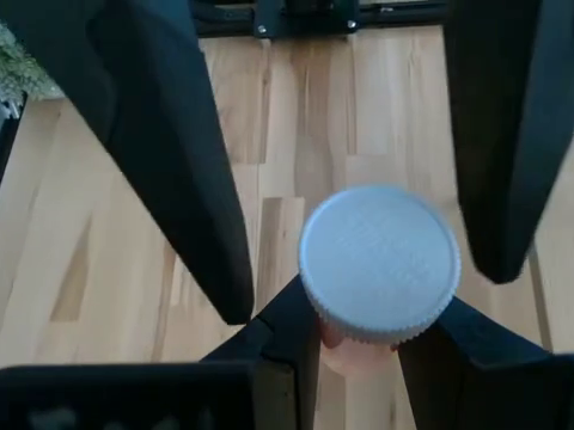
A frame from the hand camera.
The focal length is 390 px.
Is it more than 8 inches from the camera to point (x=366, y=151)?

Yes

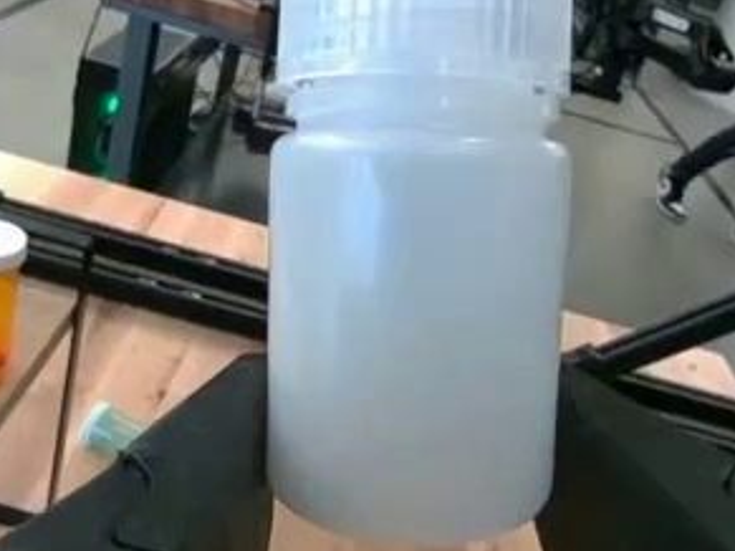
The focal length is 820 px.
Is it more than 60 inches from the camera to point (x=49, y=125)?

Yes

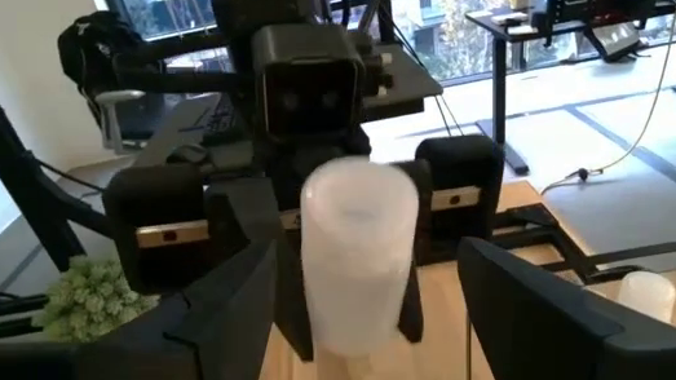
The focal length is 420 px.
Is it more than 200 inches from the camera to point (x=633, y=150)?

No

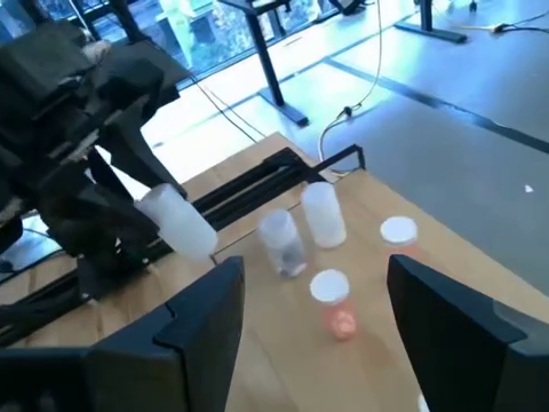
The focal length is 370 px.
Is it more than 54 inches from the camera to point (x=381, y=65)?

Yes

